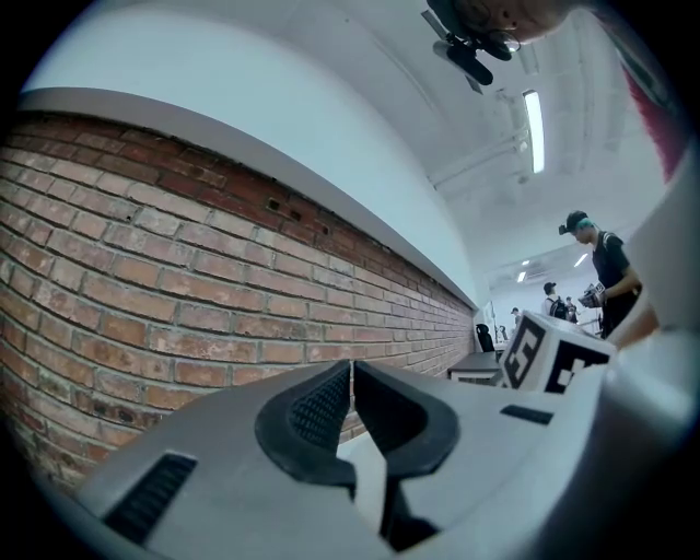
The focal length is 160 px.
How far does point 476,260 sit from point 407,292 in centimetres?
278.4

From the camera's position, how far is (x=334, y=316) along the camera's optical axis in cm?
51.7

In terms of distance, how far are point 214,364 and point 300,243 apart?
1.283 feet

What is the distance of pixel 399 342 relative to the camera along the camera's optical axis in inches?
29.13

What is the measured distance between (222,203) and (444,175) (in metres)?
2.30

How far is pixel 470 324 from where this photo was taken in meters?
2.26

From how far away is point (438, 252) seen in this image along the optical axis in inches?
42.19

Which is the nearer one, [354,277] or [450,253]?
[354,277]

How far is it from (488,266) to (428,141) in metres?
2.36

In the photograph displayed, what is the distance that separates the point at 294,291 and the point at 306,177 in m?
0.33

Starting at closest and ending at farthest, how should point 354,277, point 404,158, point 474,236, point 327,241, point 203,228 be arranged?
point 203,228 → point 327,241 → point 354,277 → point 404,158 → point 474,236

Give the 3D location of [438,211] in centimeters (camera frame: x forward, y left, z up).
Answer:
(153.2, -91.0, 71.1)

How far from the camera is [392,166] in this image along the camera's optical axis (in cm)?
89.5

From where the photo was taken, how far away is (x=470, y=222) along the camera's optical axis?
2852mm

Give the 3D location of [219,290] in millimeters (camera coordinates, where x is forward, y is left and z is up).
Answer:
(313, 293, -24)

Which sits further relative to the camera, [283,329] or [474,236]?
[474,236]

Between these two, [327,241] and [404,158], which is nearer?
[327,241]

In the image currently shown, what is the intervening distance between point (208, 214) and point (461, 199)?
325.8 cm

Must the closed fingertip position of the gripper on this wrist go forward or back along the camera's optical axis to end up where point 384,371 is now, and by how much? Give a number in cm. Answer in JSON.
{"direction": "back", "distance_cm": 2.3}

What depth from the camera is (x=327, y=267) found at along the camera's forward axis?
0.55m

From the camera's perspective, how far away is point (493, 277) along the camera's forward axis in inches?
123.28

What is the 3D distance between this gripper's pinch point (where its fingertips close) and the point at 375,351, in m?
0.56

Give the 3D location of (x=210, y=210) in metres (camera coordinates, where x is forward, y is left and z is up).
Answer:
(0.325, 0.352, 0.175)

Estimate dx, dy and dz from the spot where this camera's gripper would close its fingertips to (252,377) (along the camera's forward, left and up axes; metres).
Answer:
(0.202, 0.232, -0.171)

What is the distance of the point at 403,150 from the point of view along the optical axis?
4.400 feet

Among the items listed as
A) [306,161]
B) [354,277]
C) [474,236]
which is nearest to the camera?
[306,161]

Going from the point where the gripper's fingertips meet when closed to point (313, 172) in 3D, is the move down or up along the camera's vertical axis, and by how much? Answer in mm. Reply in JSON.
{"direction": "up", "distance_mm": 355}
